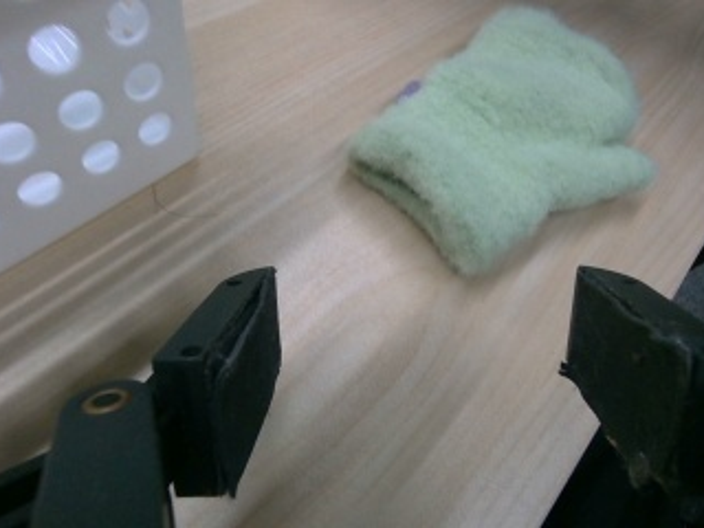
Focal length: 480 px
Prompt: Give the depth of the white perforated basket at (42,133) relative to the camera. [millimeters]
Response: 103

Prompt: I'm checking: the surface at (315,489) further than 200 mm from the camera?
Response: Nope.

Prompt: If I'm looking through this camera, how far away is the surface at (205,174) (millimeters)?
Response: 148

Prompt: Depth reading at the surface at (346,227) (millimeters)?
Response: 146

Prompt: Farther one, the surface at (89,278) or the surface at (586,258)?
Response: surface at (586,258)

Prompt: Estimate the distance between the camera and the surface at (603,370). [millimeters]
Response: 83

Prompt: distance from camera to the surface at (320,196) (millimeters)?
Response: 150

